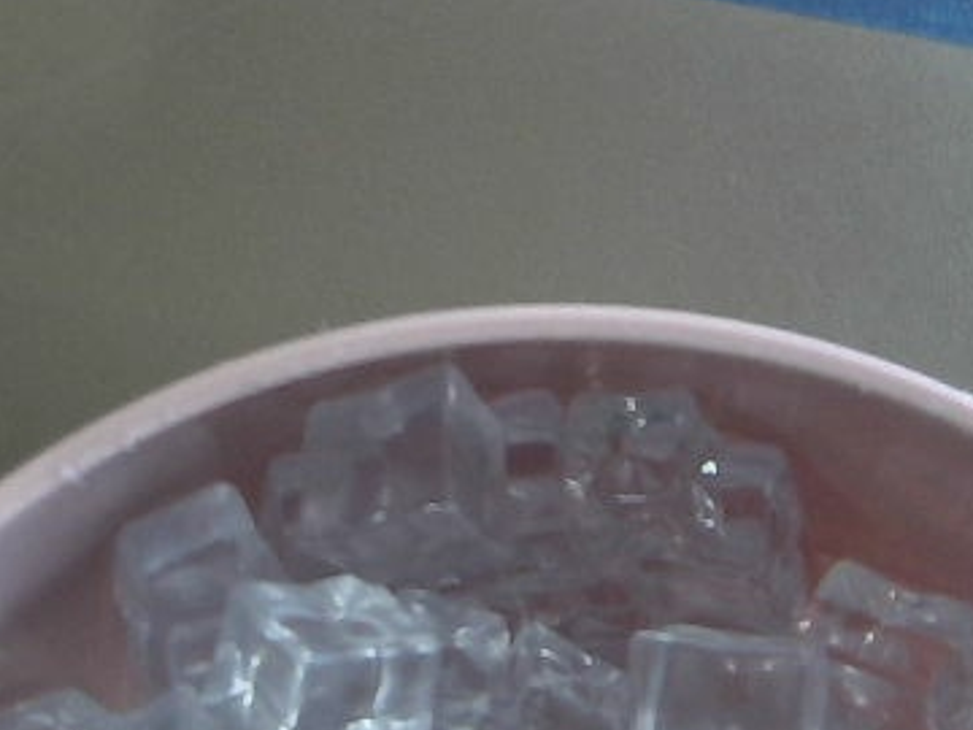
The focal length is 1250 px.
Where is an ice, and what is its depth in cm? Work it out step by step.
Pixel: (190, 547)
Edge pixels: (129, 619), (269, 549)
Size in pixels = √((269 − 129)² + (619 − 549)²) = 157 px
Actual size ≈ 2.4 cm
Distance = focal length × actual size / size in pixels = 1250 × 2.4 / 157 = 19.1 cm
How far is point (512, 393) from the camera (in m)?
0.177
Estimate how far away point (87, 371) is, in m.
0.224
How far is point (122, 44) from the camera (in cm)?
22.3
